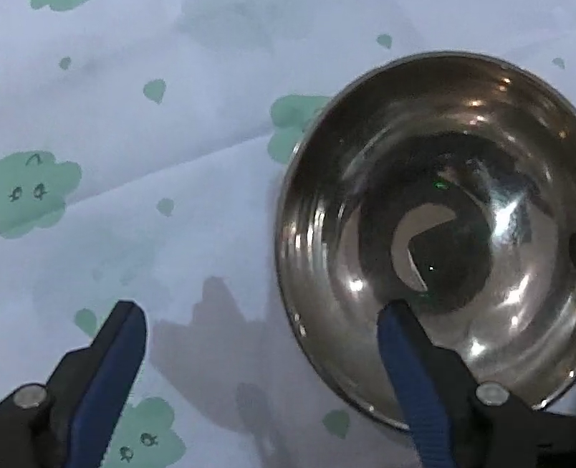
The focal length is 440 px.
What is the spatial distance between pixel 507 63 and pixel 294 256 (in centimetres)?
10.1

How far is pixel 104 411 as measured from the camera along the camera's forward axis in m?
0.082

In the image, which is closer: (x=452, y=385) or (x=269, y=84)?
(x=452, y=385)

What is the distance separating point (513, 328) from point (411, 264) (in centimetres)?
4.6

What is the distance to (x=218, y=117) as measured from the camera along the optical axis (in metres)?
0.191

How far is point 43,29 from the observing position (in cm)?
19.9

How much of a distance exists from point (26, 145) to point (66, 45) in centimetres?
5.8

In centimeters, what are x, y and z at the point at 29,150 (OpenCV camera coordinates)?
(-13.0, -4.0, 19.1)

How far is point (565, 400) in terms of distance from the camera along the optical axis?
0.578ft

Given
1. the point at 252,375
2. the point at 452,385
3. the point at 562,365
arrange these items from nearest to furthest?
the point at 452,385, the point at 562,365, the point at 252,375

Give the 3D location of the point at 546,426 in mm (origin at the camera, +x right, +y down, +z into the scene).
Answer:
(53, 40, 72)

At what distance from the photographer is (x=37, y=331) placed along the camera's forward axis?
0.601 feet

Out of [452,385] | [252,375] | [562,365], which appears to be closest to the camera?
[452,385]

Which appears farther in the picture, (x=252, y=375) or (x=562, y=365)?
(x=252, y=375)

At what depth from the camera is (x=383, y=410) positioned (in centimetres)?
12.7

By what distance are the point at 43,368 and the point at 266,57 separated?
18.5cm

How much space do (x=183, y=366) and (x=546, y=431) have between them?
0.148 meters

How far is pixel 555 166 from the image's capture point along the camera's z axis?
0.140m

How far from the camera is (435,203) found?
0.159 meters

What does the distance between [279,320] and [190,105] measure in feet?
0.341

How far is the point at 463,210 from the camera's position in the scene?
0.519ft

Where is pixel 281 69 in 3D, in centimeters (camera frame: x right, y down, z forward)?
(-0.2, -7.6, 19.4)

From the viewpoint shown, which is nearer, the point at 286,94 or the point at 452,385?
the point at 452,385
